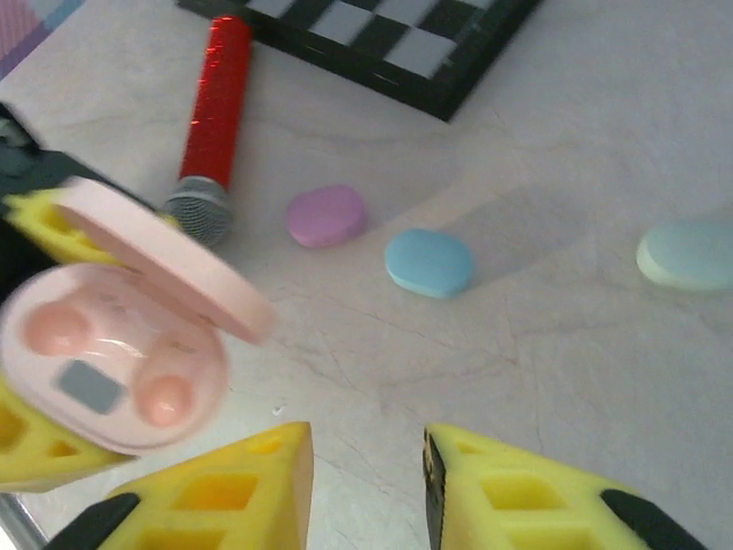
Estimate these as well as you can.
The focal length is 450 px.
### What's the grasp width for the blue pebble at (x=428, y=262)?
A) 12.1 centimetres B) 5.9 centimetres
B) 5.9 centimetres

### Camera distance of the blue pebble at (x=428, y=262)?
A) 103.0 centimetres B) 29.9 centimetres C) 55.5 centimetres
B) 29.9 centimetres

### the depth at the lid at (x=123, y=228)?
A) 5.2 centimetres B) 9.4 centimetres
B) 9.4 centimetres

